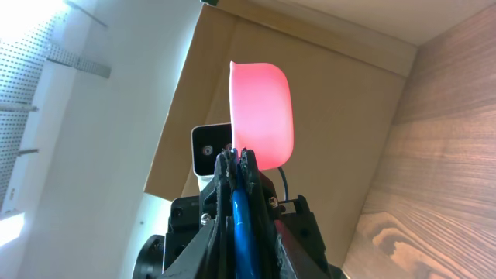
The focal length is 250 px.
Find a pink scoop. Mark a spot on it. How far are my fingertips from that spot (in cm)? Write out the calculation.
Where the fingertips would meet: pixel (244, 231), depth ≈ 9.5 cm
Pink scoop: pixel (259, 87), depth ≈ 13.6 cm
Forward = object depth - fingertip depth = 13.6 - 9.5 = 4.1 cm
Right of the fingertips ≈ 0.8 cm
Down from the fingertips ≈ -6.2 cm
Distance = √(forward² + right² + down²) = √(4.1² + 0.8² + (-6.2)²) = 7.5 cm
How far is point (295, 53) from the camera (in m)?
0.845
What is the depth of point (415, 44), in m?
0.806
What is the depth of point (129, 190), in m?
2.281
